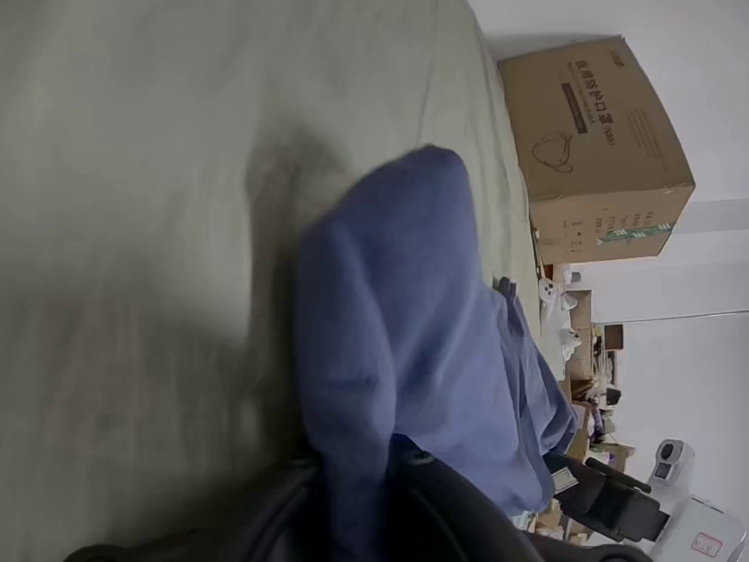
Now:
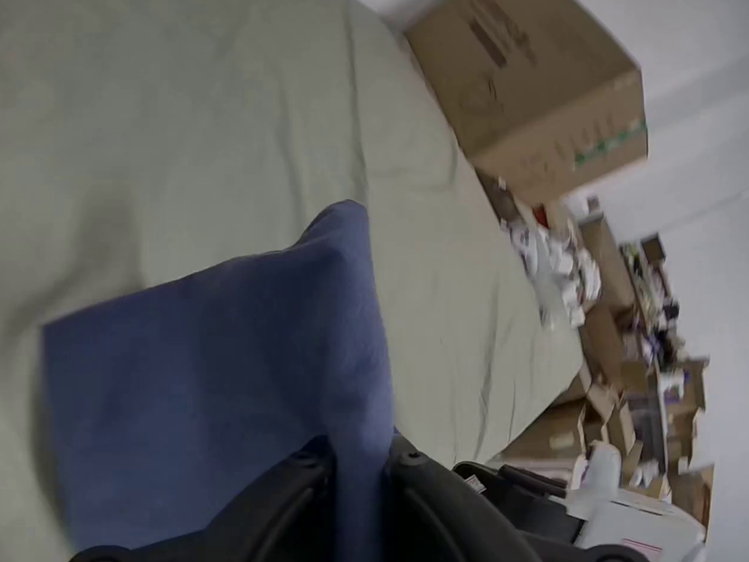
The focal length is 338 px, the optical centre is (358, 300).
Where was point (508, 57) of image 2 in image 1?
[589, 128]
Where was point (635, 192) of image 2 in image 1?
[615, 279]
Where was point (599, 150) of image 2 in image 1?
[626, 237]
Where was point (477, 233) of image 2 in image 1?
[525, 270]
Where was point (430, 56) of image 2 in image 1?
[517, 98]
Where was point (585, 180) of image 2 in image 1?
[600, 256]
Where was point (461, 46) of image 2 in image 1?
[550, 102]
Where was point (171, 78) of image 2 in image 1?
[408, 5]
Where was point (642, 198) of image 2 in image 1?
[620, 287]
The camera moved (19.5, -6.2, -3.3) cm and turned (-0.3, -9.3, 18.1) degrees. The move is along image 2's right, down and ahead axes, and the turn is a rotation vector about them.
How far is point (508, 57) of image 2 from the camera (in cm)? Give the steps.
Same point in image 1: (589, 128)
Lens distortion: too large to triangulate
Depth: about 64.8 cm
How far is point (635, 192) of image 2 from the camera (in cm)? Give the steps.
Same point in image 1: (615, 279)
Lens distortion: too large to triangulate
Depth: about 214.1 cm
